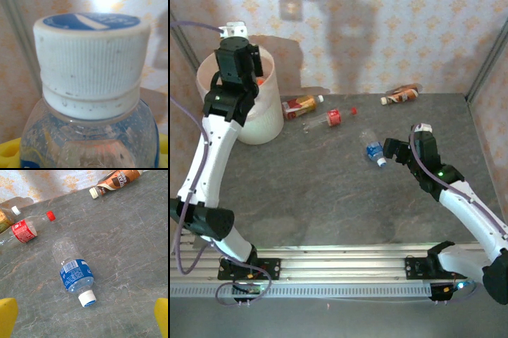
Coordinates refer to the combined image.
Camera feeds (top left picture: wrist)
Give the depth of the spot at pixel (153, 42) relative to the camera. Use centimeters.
Looks like 33.2 cm.
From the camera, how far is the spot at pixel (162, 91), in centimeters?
Around 39.9 cm.
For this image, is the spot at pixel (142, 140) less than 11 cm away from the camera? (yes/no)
Yes
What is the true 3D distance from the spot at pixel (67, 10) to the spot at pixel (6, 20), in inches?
approx 7.1 in
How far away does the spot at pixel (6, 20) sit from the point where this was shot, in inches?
Approximately 15.6 in.
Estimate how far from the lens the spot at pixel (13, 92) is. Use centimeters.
The camera is 43.9 cm from the spot at pixel (13, 92).
